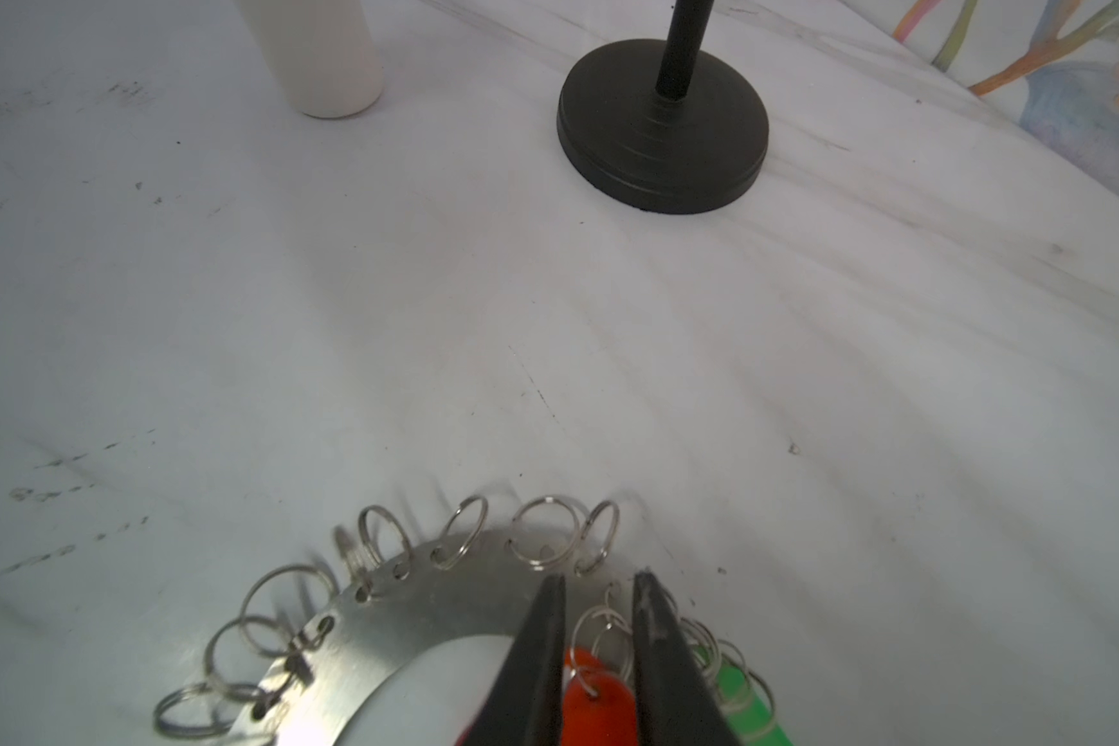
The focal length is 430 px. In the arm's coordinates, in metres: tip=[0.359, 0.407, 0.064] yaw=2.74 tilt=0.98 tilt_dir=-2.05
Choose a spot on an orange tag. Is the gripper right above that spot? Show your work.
Orange tag: pixel (595, 710)
Spot straight below the gripper: (574, 600)
Offset right in the image ≈ 0.004 m
Offset up in the image ≈ -0.023 m
Image right, in the arm's axes = (cos(yaw), sin(yaw)) = (cos(2.74), sin(2.74)) = (-0.920, 0.391)
Image up, in the arm's axes = (-sin(yaw), cos(yaw)) = (-0.391, -0.920)
Move = offset right * image right + offset up * image up = 0.004 * (-0.920, 0.391) + (-0.023) * (-0.391, -0.920) = (0.005, 0.023) m
Goal = tip + move = (0.359, 0.407) + (0.005, 0.023) = (0.364, 0.430) m
Distance to move = sqrt(0.005^2 + 0.023^2) = 0.024 m
Lined up (within 0.02 m)? 0.024 >= 0.02, so no
